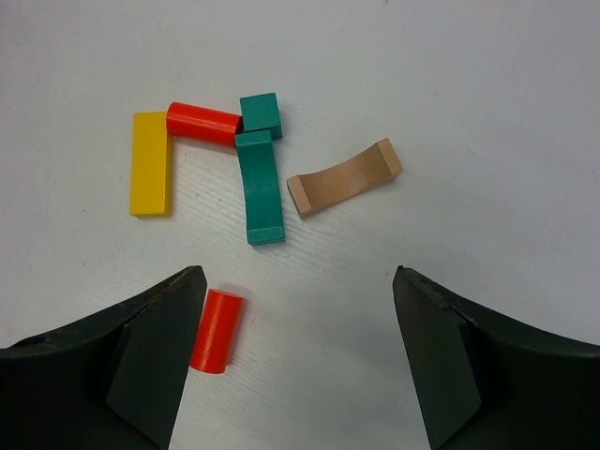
Is 'go right' good advice for getting the gripper to the yellow bar near (150, 176), judging by the camera view?
(a) no
(b) yes
-> (a) no
Someone sees this photo reflected in a mirror. Which half, left or right, should they look at to find the red cylinder near (205, 125)?
(a) left
(b) right
-> (b) right
Taking horizontal pixel position as a number rising toward the right, does the yellow bar near (150, 176) score higher than the teal curved block near (260, 188)?
(a) yes
(b) no
-> (b) no
Viewed upside down, would the teal cube near (260, 113) look higher in the photo than the teal curved block near (260, 188)?
(a) yes
(b) no
-> (b) no
Pushing it toward the image centre, which direction does the red cylinder near (205, 125) go: right or left?
(a) right
(b) left
-> (a) right
